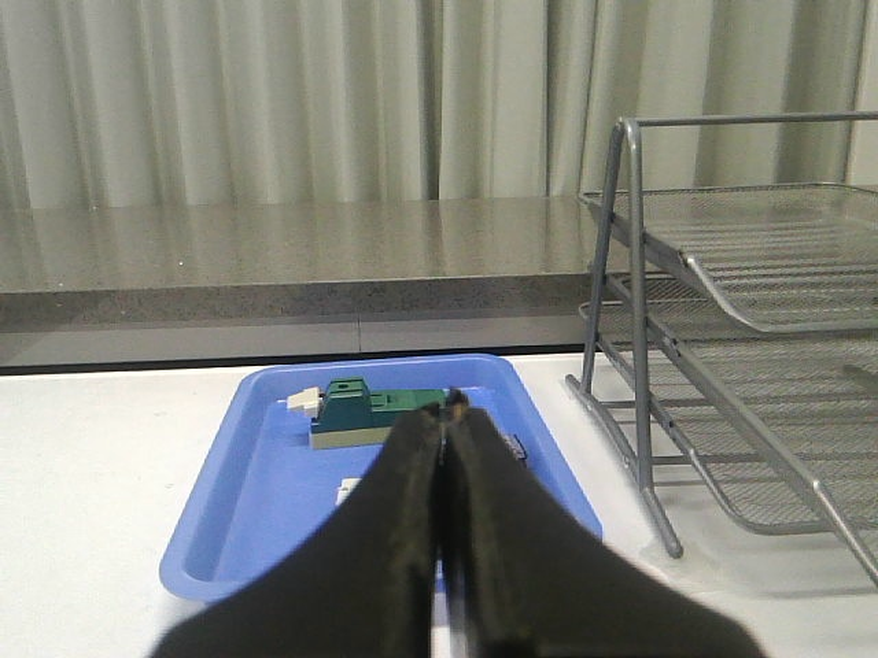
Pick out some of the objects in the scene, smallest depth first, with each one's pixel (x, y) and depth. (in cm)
blue tray: [259, 490]; 50.9 cm
green block: [347, 405]; 55.9 cm
white plastic part: [306, 400]; 56.7 cm

